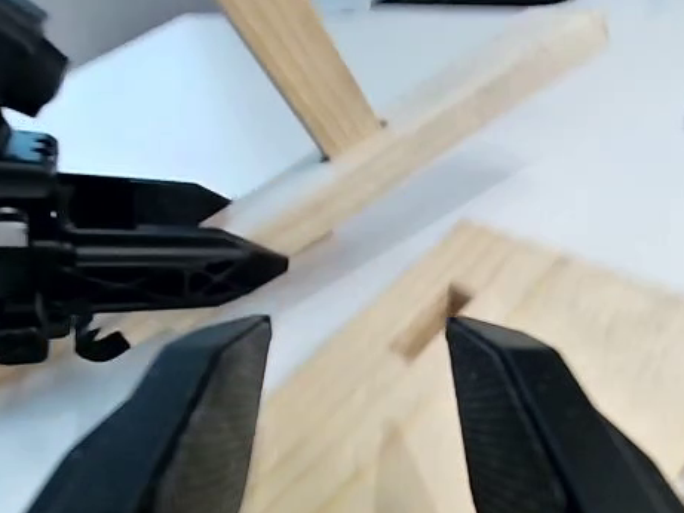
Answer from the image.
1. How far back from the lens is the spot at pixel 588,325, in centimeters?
Approximately 13.5cm.
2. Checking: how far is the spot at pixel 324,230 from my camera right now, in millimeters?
Approximately 180mm.
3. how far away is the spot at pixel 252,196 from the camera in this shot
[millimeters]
Approximately 203mm.
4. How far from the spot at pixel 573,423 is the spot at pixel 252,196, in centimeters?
Approximately 16.9cm.
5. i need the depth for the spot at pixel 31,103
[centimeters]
Approximately 14.3cm.
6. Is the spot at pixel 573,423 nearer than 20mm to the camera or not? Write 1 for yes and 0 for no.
0
